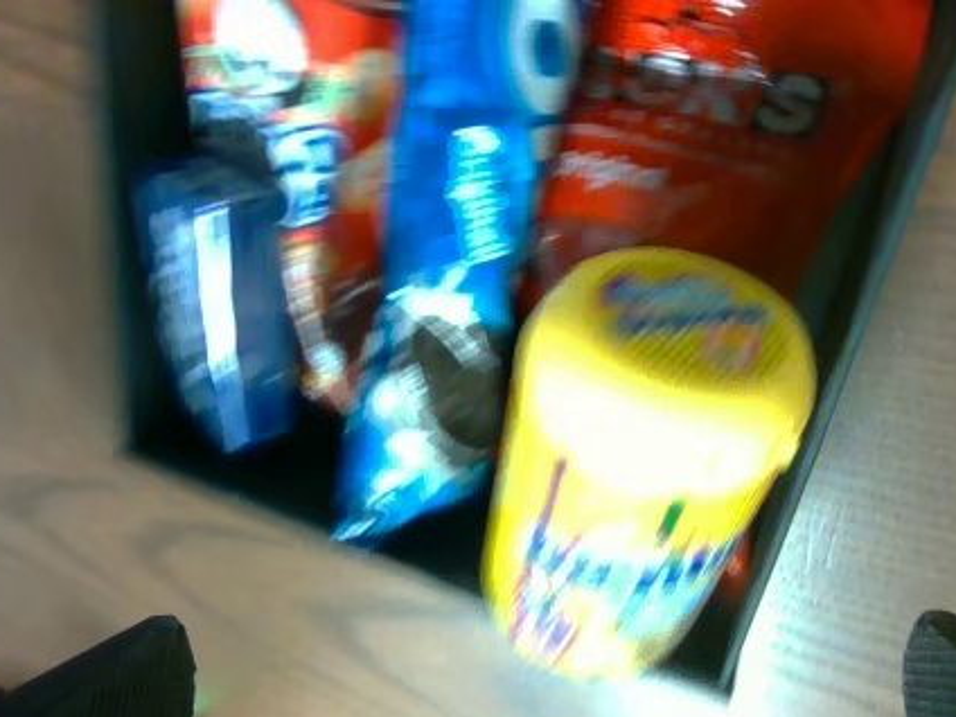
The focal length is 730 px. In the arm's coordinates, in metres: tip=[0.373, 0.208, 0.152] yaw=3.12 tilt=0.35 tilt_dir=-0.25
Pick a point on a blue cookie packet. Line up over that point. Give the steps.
Blue cookie packet: pixel (208, 213)
Going straight down, the gripper lands at: (622, 510)
Gap right in the picture ≈ -0.115 m
Gap up in the picture ≈ 0.048 m
Picture right, in the arm's axes = (cos(yaw), sin(yaw)) = (cos(3.12), sin(3.12)) = (-1.000, 0.022)
Picture up, in the arm's axes = (-sin(yaw), cos(yaw)) = (-0.022, -1.000)
Move = gap right × picture right + gap up × picture up = -0.115 × (-1.000, 0.022) + 0.048 × (-0.022, -1.000) = (0.114, -0.051) m
Target = tip + move = (0.373, 0.208) + (0.114, -0.051) = (0.487, 0.157) m
Length of the move = √(0.114² + (-0.051)²) = 0.125 m
Lined up before moving (within 0.02 m)? 0.125 ≥ 0.02, so no
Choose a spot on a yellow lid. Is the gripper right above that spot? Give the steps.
Yellow lid: pixel (664, 364)
Going straight down, the gripper lands at: (622, 510)
Gap right in the picture ≈ 0.005 m
Gap up in the picture ≈ 0.028 m
Picture right, in the arm's axes = (cos(yaw), sin(yaw)) = (cos(3.12), sin(3.12)) = (-1.000, 0.022)
Picture up, in the arm's axes = (-sin(yaw), cos(yaw)) = (-0.022, -1.000)
Move = gap right × picture right + gap up × picture up = 0.005 × (-1.000, 0.022) + 0.028 × (-0.022, -1.000) = (-0.006, -0.028) m
Target = tip + move = (0.373, 0.208) + (-0.006, -0.028) = (0.367, 0.180) m
Length of the move = √((-0.006)² + (-0.028)²) = 0.029 m
Lined up (within 0.02 m)? 0.029 ≥ 0.02, so no
